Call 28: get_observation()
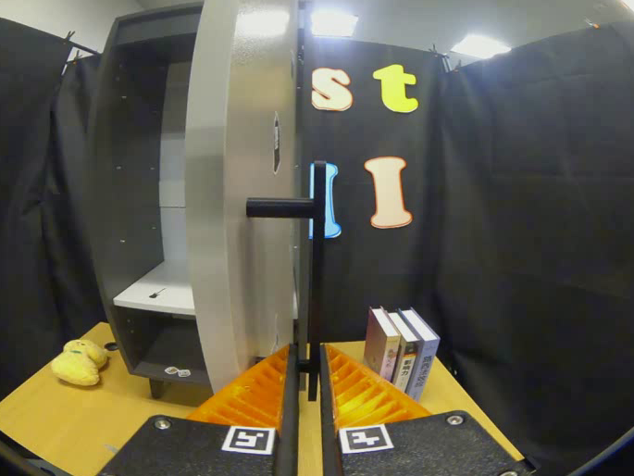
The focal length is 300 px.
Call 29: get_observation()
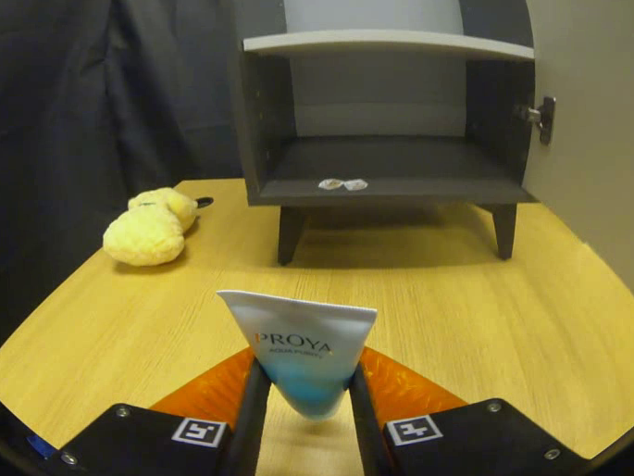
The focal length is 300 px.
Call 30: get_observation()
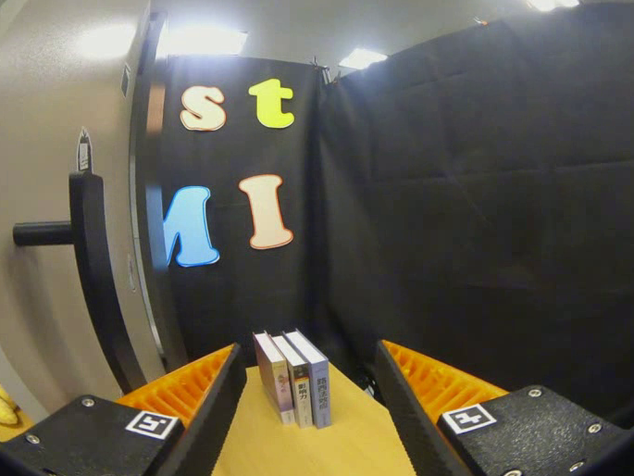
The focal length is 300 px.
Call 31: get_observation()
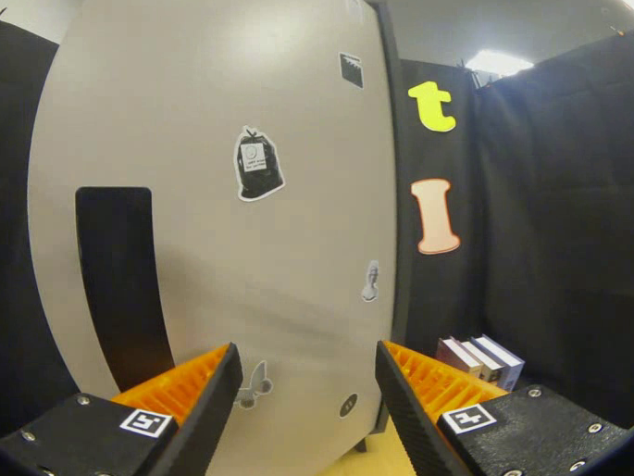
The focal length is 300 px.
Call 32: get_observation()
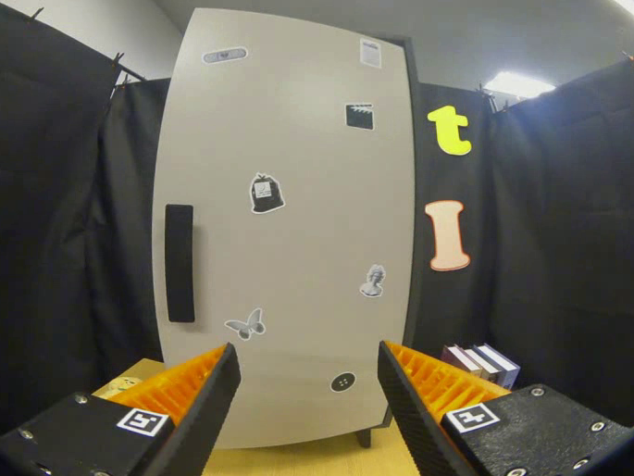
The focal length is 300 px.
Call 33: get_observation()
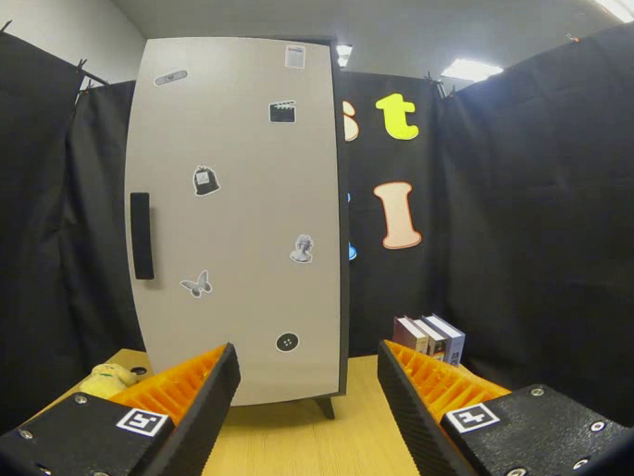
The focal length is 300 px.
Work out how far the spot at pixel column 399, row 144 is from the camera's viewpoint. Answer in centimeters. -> About 125.1 cm
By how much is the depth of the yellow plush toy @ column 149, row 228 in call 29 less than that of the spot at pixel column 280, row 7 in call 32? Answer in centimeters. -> 131.1 cm
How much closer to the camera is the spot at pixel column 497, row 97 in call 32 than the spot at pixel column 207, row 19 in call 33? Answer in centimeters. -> 68.0 cm
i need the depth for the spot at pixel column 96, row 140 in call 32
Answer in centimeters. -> About 97.6 cm
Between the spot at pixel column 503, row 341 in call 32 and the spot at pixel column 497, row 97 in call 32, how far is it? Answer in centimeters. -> About 129.6 cm
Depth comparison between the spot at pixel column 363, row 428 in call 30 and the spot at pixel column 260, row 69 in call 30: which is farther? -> The spot at pixel column 260, row 69 in call 30
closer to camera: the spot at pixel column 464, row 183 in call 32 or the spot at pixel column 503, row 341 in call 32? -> The spot at pixel column 503, row 341 in call 32
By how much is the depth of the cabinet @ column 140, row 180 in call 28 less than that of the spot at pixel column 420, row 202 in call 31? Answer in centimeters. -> 47.2 cm
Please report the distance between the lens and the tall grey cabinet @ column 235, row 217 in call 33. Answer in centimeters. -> About 39.4 cm
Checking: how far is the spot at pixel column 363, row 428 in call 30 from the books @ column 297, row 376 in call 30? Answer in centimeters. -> About 23.3 cm
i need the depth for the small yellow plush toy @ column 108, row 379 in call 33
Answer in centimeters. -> About 55.0 cm
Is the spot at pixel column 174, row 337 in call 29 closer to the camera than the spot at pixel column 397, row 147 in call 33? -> Yes
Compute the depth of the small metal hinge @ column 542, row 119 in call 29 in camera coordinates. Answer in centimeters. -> About 23.5 cm
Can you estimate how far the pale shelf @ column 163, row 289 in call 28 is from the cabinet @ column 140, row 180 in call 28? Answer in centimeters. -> About 28.6 cm
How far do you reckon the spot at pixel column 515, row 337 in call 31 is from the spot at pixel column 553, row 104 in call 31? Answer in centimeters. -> About 94.5 cm
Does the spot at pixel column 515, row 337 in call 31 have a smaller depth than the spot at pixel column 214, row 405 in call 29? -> No
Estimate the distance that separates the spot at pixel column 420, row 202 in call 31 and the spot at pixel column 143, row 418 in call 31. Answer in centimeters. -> About 111.4 cm
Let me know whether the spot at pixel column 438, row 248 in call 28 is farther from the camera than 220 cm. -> No
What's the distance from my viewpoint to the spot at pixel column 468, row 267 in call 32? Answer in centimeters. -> About 109.6 cm
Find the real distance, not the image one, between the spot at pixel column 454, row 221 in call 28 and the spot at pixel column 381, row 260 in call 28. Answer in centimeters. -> About 33.7 cm
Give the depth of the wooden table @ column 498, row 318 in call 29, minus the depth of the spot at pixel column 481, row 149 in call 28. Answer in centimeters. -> -65.8 cm
